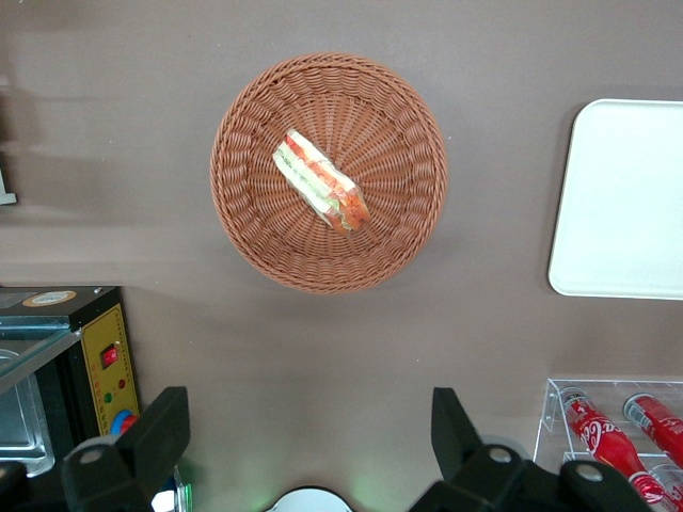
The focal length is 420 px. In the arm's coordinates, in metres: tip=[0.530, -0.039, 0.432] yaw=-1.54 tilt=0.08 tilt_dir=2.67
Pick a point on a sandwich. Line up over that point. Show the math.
Sandwich: at (321, 185)
Spot straight below the gripper: (345, 227)
Error right in the image ~ -0.022 m
Error up in the image ~ 0.066 m
Image right, in the arm's axes = (cos(yaw), sin(yaw)) = (cos(-1.54), sin(-1.54)) = (0.031, -1.000)
Image up, in the arm's axes = (-sin(yaw), cos(yaw)) = (1.000, 0.031)
Move = error right * image right + error up * image up = -0.022 * (0.031, -1.000) + 0.066 * (1.000, 0.031) = (0.065, 0.024) m
New position = tip + move = (0.530, -0.039) + (0.065, 0.024) = (0.595, -0.015) m
Distance to move = sqrt(0.065**2 + 0.024**2) = 0.069 m
Lined up to begin with (within 0.02 m)? 0.069 >= 0.02, so no
